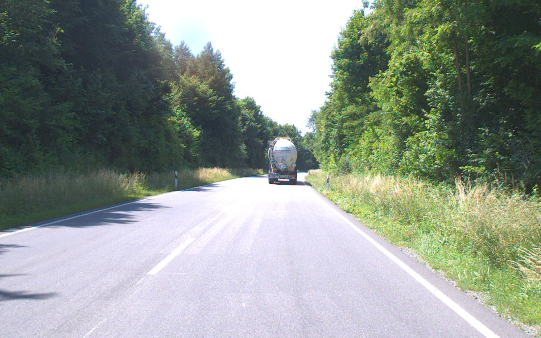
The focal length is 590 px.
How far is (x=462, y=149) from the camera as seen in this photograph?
21.4m

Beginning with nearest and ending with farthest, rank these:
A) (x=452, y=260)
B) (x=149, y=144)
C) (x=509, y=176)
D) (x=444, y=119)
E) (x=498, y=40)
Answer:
(x=452, y=260) → (x=509, y=176) → (x=498, y=40) → (x=444, y=119) → (x=149, y=144)

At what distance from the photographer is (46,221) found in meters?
14.8

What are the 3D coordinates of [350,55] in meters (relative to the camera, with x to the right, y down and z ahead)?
(6.34, -8.61, 46.39)

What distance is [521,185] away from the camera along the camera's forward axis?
15.5 metres

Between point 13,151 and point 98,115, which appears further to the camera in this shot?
point 98,115

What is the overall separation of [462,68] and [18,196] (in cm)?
1582

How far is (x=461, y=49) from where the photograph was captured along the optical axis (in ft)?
72.0

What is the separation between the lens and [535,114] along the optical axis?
15421 mm

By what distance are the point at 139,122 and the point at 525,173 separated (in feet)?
113

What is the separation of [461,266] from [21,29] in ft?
105

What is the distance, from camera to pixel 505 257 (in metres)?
8.65

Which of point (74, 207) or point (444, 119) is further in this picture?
point (444, 119)

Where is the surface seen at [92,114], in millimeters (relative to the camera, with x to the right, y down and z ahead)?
(-10370, -3036, 34753)

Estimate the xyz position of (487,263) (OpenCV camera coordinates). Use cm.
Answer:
(317, 133, 844)

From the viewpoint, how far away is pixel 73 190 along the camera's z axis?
20.7 m

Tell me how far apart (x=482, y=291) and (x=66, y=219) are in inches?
448

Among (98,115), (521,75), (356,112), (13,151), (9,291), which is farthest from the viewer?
(356,112)

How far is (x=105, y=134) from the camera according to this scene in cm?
3528

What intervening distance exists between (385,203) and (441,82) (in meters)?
7.52

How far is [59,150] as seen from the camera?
2902 cm

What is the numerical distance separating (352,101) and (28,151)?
2958cm

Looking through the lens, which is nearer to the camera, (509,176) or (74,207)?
(509,176)
